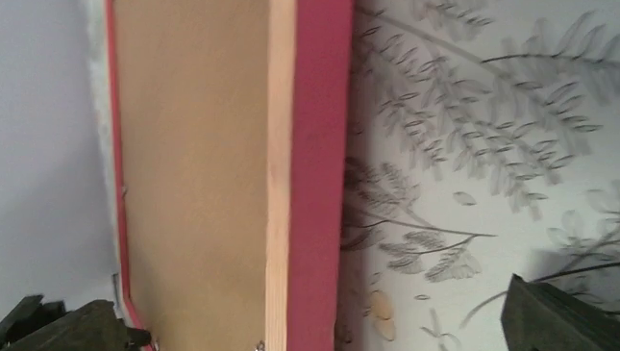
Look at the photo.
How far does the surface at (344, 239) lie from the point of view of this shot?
Approximately 6.1 in
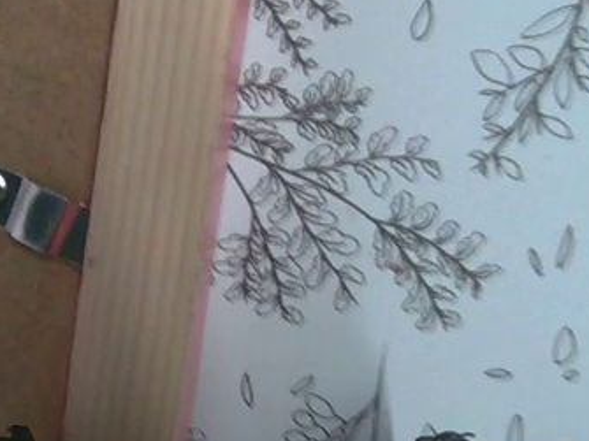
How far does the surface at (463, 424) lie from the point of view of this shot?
Approximately 4.4 in
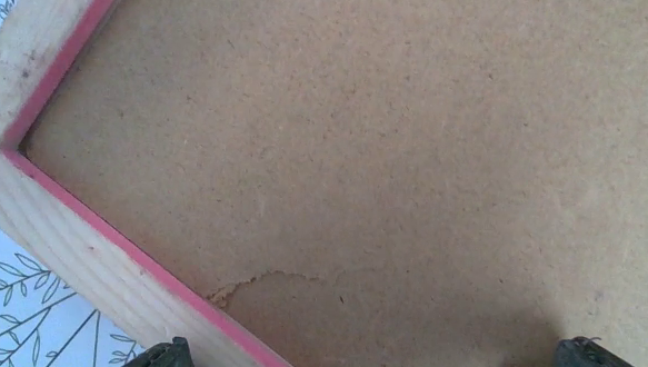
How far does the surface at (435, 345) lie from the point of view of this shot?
Approximately 3.9 in
